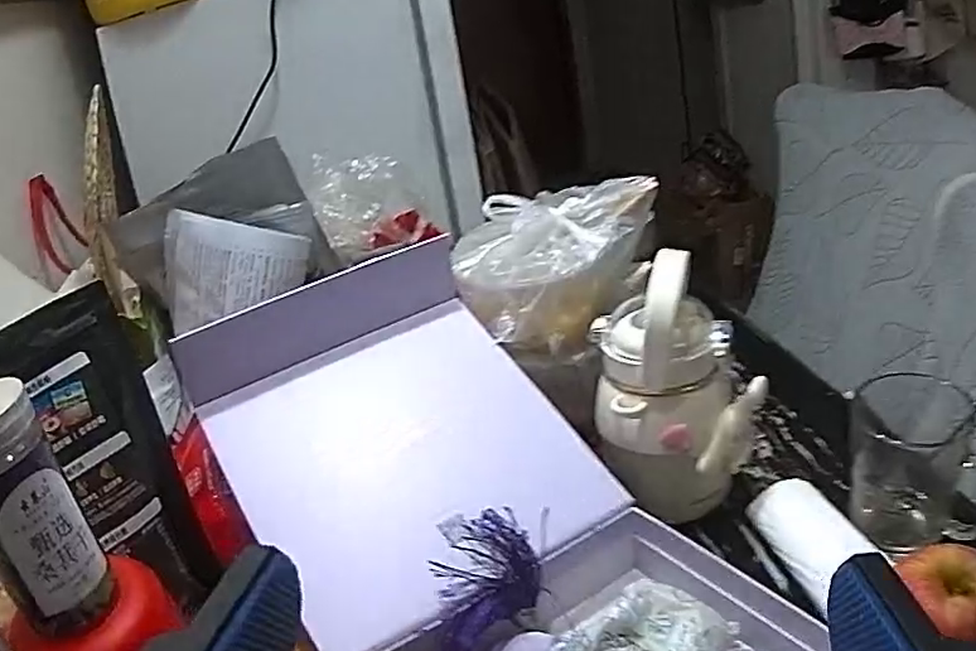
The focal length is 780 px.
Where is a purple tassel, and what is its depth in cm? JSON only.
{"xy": [486, 592], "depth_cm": 43.9}
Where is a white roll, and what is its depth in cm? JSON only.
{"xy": [795, 517], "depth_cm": 50.4}
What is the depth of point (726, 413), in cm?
51.2
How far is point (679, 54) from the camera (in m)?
3.053
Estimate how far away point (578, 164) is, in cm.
408.1
